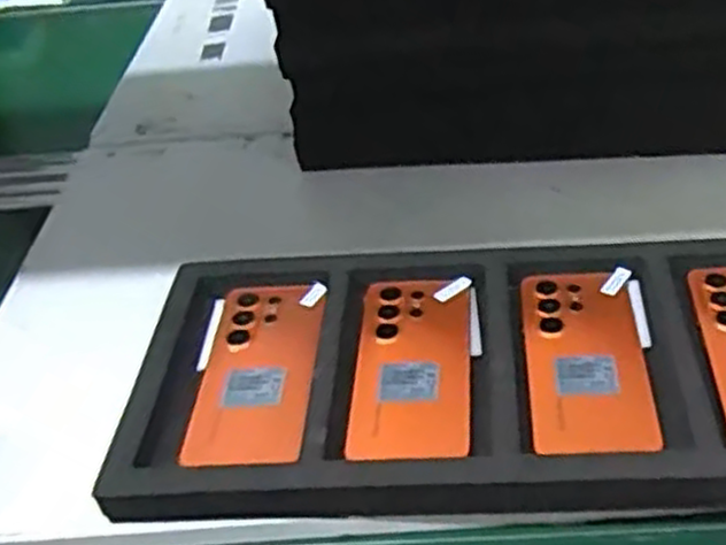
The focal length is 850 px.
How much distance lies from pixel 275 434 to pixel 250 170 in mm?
358

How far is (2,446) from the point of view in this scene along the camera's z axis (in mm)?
640

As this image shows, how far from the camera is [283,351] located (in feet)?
1.97

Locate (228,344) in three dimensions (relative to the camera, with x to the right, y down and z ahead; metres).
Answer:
(-0.094, 0.051, 0.609)

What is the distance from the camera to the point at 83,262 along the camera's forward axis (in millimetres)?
771

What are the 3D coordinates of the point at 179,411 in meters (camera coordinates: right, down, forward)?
(-0.120, 0.092, 0.572)

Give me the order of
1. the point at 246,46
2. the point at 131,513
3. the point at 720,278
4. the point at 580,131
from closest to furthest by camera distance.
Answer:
the point at 131,513 → the point at 720,278 → the point at 580,131 → the point at 246,46

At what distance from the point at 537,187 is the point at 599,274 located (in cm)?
17.8

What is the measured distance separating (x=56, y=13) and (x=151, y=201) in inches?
24.84

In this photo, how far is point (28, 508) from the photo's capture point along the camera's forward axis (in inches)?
25.02

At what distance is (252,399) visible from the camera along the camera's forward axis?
569 millimetres

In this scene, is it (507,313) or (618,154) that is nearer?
(507,313)

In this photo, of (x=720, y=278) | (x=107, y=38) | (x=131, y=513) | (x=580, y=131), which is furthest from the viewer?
(x=107, y=38)

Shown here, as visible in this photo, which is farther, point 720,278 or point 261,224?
point 261,224

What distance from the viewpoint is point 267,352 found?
1.970 feet

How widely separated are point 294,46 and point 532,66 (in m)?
0.20

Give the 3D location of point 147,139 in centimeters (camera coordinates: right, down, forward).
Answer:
(-21.3, -13.1, 88.7)

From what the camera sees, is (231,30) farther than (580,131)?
Yes

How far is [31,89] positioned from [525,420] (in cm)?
108.5

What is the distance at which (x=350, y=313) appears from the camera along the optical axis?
61.2 centimetres

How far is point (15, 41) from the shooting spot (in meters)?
1.34

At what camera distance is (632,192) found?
2.483 feet

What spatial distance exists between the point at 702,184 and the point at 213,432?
477 millimetres
